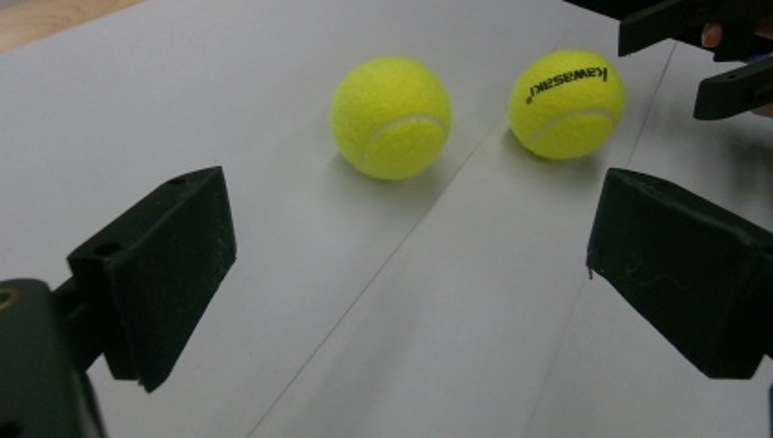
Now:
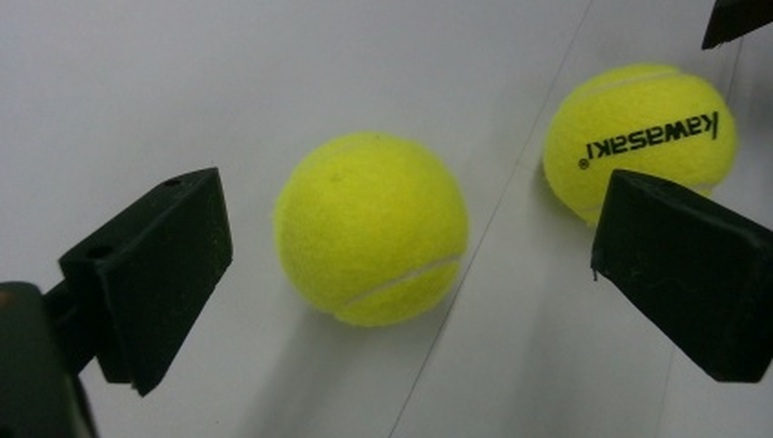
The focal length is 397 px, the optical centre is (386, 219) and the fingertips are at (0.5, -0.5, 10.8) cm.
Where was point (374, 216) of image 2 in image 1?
[395, 79]
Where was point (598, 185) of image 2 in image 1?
[538, 111]
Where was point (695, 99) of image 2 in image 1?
[592, 60]
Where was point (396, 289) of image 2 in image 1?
[404, 125]
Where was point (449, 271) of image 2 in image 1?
[436, 129]
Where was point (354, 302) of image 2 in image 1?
[379, 133]
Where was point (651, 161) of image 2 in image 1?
[567, 91]
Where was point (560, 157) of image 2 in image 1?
[516, 103]
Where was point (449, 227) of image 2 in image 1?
[438, 100]
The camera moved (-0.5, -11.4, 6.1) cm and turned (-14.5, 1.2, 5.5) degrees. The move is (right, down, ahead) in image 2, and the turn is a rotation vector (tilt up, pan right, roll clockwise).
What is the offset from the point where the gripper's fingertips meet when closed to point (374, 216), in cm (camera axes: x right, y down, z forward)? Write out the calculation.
Match in image 1: (395, 79)
Lens distortion: small
Corrected for the turn = (395, 79) rotated by (14.5, -1.2, -5.5) degrees = (367, -48)
Shift in y = -48 − 216 = -264 px
Pixels from centre = -48 − 219 = -267 px
Depth = (focal length × move down − pixels from centre × move ahead) ÷ shift = (397 × (-11.4) − (-267) × 6.1) ÷ (-264) = (-4525.8 − (-1628.7)) ÷ (-264) = -2897.1 ÷ (-264) = 11.0 cm
Right of the camera = (x − centre x) × depth ÷ focal length = (374 − 386) × 11.0 ÷ 397 = -0.3 cm
Down from the camera = (y − centre y) × depth ÷ focal length = (216 − 219) × 11.0 ÷ 397 = -0.1 cm
Offset = (right, down, depth) − fingertips = (-0.3, -0.1, 11.0) − (0.5, -0.5, 10.8) = (-0.8, 0.4, 0.2) cm
Would the fingertips close on that exact spot? yes
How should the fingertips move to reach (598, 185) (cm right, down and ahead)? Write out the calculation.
Match in image 1: (538, 111)
Lens distortion: small
Corrected for the turn = (538, 111) rotated by (14.5, -1.2, -5.5) degrees = (528, -22)
Shift in y = -22 − 185 = -207 px
Pixels from centre = -22 − 219 = -241 px
Depth = (focal length × move down − pixels from centre × move ahead) ÷ shift = (397 × (-11.4) − (-241) × 6.1) ÷ (-207) = (-4525.8 − (-1470.1)) ÷ (-207) = -3055.7 ÷ (-207) = 14.8 cm
Right of the camera = (x − centre x) × depth ÷ focal length = (598 − 386) × 14.8 ÷ 397 = 7.9 cm
Down from the camera = (y − centre y) × depth ÷ focal length = (185 − 219) × 14.8 ÷ 397 = -1.3 cm
Offset = (right, down, depth) − fingertips = (7.9, -1.3, 14.8) − (0.5, -0.5, 10.8) = (7.4, -0.8, 4.0) cm
Would the fingertips close on that exact spot? no
